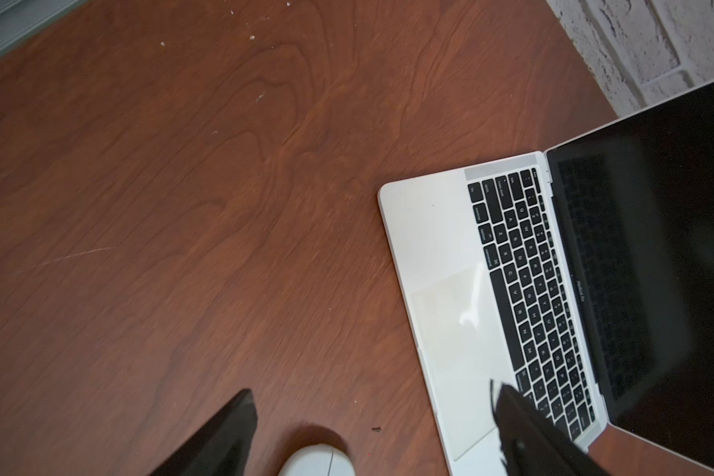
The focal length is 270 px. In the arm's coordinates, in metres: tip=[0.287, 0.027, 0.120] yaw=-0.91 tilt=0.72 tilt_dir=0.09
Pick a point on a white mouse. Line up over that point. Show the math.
White mouse: pixel (318, 460)
Where the gripper would land: (314, 334)
Error right in the picture ≈ 0.002 m
Error up in the picture ≈ -0.070 m
Picture right, in the arm's axes = (cos(yaw), sin(yaw)) = (cos(-0.91), sin(-0.91)) = (0.614, -0.790)
Picture up, in the arm's axes = (-sin(yaw), cos(yaw)) = (0.790, 0.614)
Move = error right · picture right + error up · picture up = 0.002 · (0.614, -0.790) + (-0.070) · (0.790, 0.614) = (-0.054, -0.045) m
Target = tip + move = (0.287, 0.027) + (-0.054, -0.045) = (0.233, -0.018) m
Length of the move = √((-0.054)² + (-0.045)²) = 0.070 m
Lined up before the move (within 0.02 m)? 0.070 ≥ 0.02, so no
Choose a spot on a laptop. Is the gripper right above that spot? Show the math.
Laptop: pixel (580, 258)
Where the gripper would land: (314, 334)
Error right in the picture ≈ 0.295 m
Error up in the picture ≈ 0.057 m
Picture right, in the arm's axes = (cos(yaw), sin(yaw)) = (cos(-0.91), sin(-0.91)) = (0.614, -0.790)
Picture up, in the arm's axes = (-sin(yaw), cos(yaw)) = (0.790, 0.614)
Move = error right · picture right + error up · picture up = 0.295 · (0.614, -0.790) + 0.057 · (0.790, 0.614) = (0.226, -0.198) m
Target = tip + move = (0.287, 0.027) + (0.226, -0.198) = (0.513, -0.171) m
Length of the move = √(0.226² + (-0.198)²) = 0.300 m
Lined up (within 0.02 m)? 0.300 ≥ 0.02, so no
